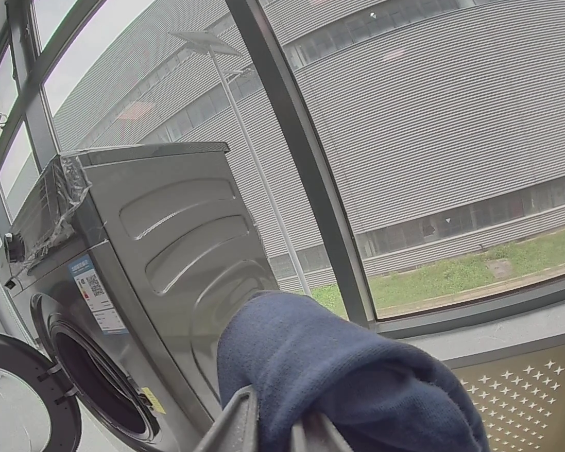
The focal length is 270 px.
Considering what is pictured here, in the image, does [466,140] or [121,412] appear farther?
[466,140]

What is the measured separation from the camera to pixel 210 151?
543 mm

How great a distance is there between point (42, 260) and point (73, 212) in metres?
0.154

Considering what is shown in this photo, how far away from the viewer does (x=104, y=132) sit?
47.78 inches

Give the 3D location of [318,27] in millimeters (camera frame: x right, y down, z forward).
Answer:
(126, -672, 789)

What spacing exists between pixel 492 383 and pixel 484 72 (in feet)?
2.879

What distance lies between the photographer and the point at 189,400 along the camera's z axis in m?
0.312

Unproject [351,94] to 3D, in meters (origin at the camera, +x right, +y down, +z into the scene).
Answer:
(0.230, -0.437, 0.833)

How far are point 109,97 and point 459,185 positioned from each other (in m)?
1.587

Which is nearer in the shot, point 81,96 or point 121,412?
point 121,412

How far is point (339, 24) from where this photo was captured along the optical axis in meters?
0.775

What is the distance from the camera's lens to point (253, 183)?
99.8 cm

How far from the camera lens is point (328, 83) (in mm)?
844

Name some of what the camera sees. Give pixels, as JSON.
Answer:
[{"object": "blue garment", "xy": [347, 399]}]

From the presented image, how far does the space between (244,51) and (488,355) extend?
3.569 feet

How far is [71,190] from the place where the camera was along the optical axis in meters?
0.260

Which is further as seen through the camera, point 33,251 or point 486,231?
point 486,231

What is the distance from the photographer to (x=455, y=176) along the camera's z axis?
797 mm
